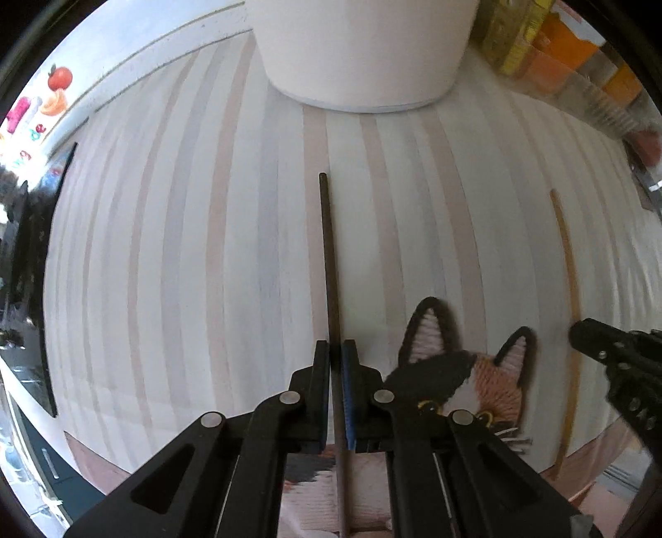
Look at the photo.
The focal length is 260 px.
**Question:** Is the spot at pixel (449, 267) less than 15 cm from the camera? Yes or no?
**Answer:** Yes

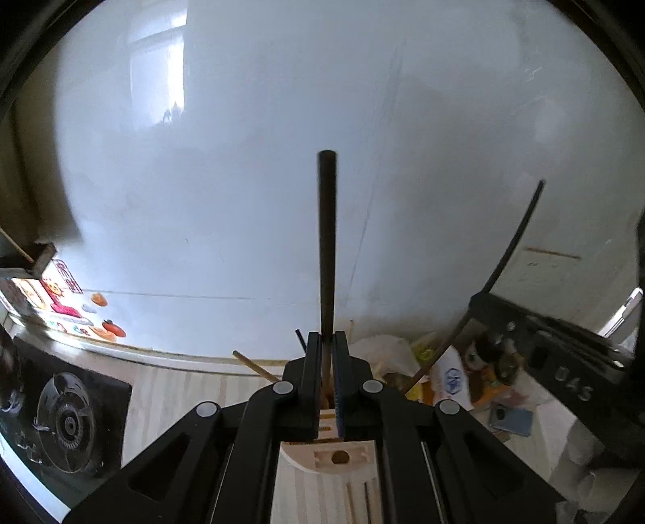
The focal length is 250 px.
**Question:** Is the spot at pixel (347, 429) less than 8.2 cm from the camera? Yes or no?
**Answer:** Yes

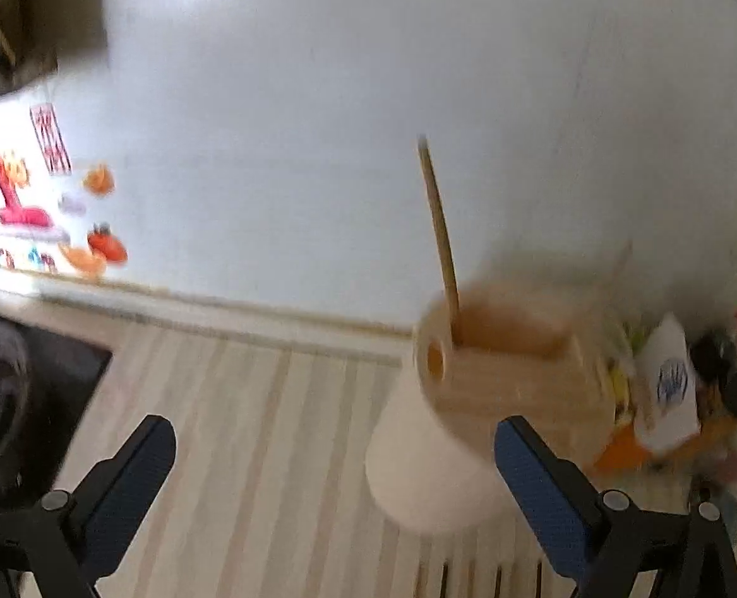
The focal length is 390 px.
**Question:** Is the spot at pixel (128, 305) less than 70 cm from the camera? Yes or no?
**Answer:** Yes

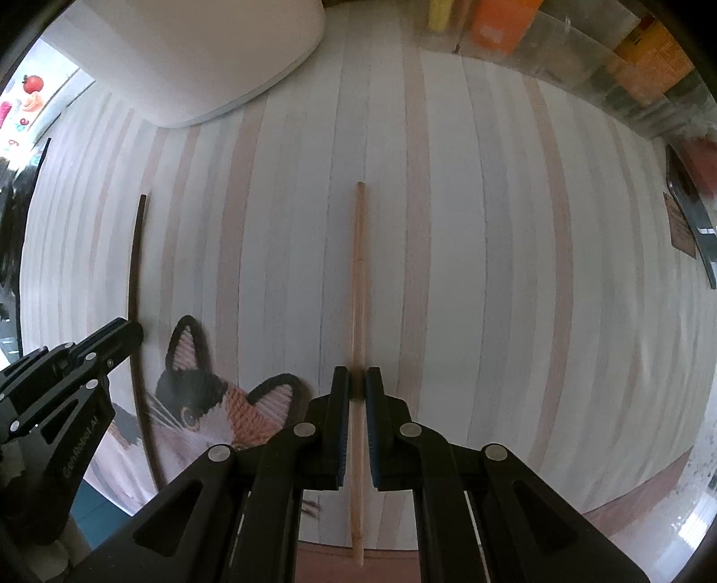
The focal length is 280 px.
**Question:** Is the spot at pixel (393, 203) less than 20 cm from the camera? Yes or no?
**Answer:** Yes

